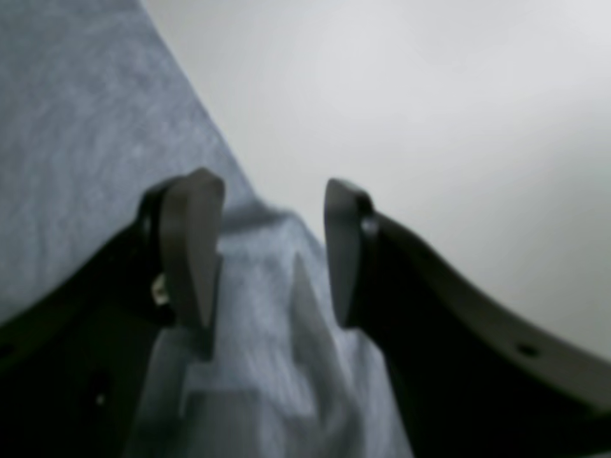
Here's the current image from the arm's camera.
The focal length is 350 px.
1. Which is further off, the point at [368, 214] or the point at [33, 27]?
The point at [33, 27].
2. Give me the depth of the point at [205, 109].
Roughly 6.8 inches.
3. The point at [262, 63] to the point at [253, 142], how far?
Roughly 1.6 inches.
4. If I'm looking through this camera, how far away is the point at [262, 63]?
Roughly 6.8 inches.
5. Give the depth of the point at [130, 195] relative to the camera.
Roughly 6.8 inches.
